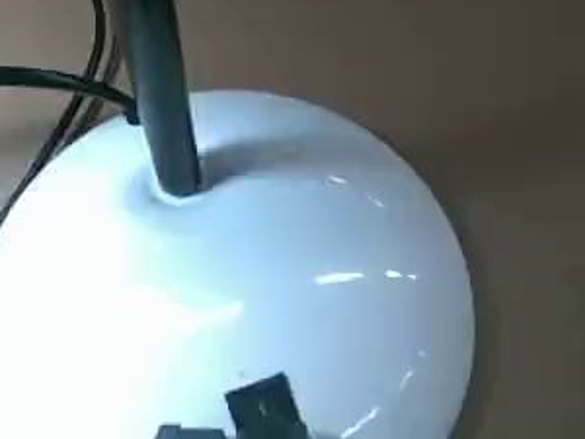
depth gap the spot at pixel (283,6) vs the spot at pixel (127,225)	0.053 m
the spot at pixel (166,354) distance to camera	0.199 m
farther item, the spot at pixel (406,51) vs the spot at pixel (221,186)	The spot at pixel (406,51)
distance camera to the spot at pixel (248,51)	0.254 m
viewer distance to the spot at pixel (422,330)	0.208 m
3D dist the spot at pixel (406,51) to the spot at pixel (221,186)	0.087 m
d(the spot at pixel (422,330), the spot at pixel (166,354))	0.070 m
